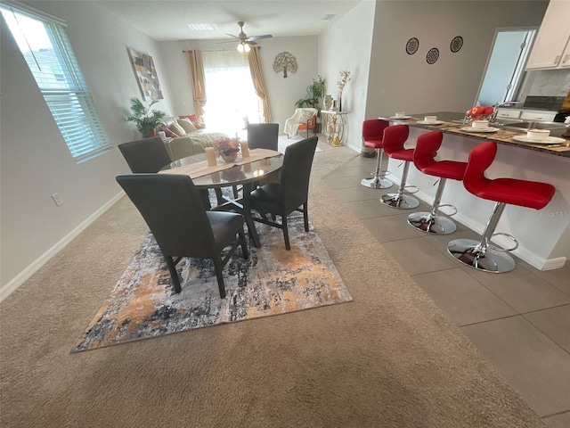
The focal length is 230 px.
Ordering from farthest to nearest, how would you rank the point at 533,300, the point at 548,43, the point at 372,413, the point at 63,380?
the point at 548,43 > the point at 533,300 > the point at 63,380 > the point at 372,413

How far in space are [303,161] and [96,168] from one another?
2804 mm

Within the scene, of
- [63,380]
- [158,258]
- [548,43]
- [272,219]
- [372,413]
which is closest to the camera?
[372,413]

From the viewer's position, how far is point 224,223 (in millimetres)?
1574

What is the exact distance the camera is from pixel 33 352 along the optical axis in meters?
1.32

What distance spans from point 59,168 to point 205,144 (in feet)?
6.98

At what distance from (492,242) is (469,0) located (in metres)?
4.27

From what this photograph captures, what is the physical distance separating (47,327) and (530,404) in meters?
2.63

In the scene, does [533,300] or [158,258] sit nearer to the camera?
[533,300]

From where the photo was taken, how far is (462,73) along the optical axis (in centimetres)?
416

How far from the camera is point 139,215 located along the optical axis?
279 centimetres

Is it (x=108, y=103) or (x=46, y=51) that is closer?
(x=46, y=51)

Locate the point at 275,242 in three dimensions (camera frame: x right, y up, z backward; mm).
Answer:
(-88, -263, -2125)

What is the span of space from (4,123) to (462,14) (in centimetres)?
616

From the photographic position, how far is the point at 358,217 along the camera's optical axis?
2.47 meters

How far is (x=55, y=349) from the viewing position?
1.33 meters

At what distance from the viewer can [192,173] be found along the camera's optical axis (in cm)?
180

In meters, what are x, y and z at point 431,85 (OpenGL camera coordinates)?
(2.70, 2.37, -4.18)

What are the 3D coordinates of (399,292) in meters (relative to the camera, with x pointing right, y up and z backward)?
(0.78, -0.53, -1.54)

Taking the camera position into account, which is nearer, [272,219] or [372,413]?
[372,413]

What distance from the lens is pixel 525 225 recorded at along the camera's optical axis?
66.6 inches

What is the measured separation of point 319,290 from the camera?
1586mm

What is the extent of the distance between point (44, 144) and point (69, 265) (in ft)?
4.07
